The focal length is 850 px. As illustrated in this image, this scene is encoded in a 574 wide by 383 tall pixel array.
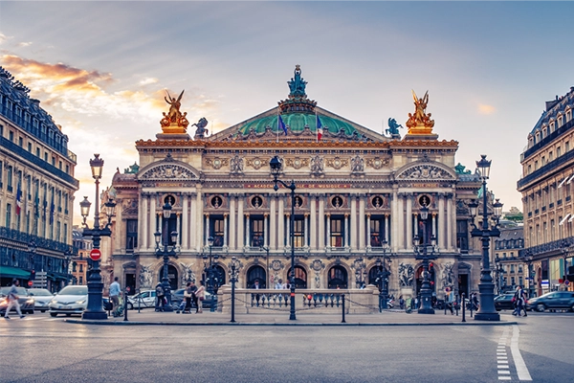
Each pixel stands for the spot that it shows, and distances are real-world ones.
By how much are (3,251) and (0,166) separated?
668 cm

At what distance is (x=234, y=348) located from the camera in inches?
798

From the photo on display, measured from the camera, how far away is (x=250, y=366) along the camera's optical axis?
15961 mm

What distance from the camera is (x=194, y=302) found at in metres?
54.6

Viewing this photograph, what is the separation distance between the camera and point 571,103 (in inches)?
2955

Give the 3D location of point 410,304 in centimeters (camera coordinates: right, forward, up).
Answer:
(796, 5428, -728)

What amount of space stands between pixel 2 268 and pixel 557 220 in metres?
48.6

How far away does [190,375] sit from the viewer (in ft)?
46.9

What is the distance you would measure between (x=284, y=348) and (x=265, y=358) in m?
2.97

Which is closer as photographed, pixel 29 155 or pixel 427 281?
pixel 427 281

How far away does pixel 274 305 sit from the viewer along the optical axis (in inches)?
1935

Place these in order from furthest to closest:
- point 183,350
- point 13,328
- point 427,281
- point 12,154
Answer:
point 12,154 > point 427,281 > point 13,328 > point 183,350

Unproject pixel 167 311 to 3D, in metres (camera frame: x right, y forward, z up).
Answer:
(-7.14, 50.69, -7.20)

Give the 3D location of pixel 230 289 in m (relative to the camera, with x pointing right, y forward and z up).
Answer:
(-3.27, 48.53, -5.63)

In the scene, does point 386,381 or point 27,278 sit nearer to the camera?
point 386,381

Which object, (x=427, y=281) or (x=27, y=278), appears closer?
(x=427, y=281)

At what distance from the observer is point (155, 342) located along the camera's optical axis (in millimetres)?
21953

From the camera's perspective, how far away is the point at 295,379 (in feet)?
46.0

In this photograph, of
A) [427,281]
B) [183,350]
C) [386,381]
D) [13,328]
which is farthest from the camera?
[427,281]

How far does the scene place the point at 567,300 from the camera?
56719mm

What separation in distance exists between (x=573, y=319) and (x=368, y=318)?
11148 mm

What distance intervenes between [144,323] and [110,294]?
328 inches

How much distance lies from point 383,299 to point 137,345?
4256cm
